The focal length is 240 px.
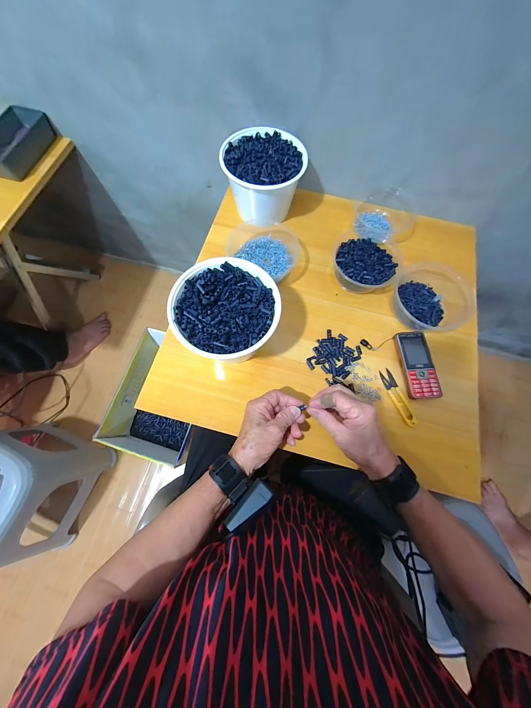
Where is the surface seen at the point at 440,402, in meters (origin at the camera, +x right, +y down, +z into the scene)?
(0.337, 0.092, 0.470)

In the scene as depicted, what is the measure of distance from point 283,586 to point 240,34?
792 mm

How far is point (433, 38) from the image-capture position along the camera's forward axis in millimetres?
357

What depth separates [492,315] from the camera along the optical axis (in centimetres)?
100.7

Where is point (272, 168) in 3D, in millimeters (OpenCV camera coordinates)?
(14, -360, 474)

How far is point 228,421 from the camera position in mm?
424

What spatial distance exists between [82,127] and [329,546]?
40.60 inches

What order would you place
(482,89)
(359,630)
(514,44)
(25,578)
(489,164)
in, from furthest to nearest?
(25,578) → (489,164) → (482,89) → (514,44) → (359,630)

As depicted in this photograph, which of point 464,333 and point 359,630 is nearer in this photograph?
point 359,630

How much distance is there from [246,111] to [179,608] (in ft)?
2.546

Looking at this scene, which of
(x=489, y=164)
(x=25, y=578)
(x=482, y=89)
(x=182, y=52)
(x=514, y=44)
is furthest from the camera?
(x=25, y=578)

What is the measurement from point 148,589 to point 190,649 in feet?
0.347

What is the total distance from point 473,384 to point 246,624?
0.511m

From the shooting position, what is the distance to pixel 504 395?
1011mm

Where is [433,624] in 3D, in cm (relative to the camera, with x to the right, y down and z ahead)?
(35.4, 56.8, 51.3)

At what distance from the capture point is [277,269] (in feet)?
1.687

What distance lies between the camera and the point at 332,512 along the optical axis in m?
0.438

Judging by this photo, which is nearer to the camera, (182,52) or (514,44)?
(514,44)

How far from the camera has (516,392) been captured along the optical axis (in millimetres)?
1005

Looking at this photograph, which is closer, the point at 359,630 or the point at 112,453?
the point at 359,630

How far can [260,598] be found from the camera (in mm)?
241

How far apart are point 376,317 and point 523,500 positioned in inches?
38.14

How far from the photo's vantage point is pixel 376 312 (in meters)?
0.507
